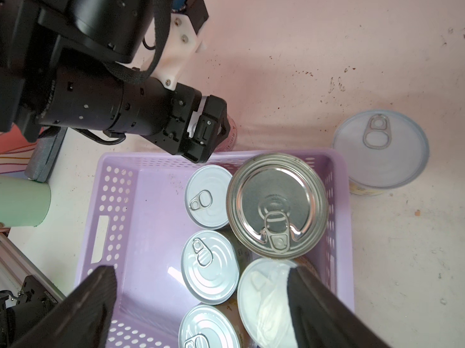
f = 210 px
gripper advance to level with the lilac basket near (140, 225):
233 millimetres
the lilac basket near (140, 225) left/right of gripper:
Left
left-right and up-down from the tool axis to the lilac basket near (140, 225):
120 millimetres to the left; 191 millimetres down
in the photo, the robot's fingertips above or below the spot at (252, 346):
Above
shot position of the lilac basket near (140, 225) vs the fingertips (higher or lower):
Higher
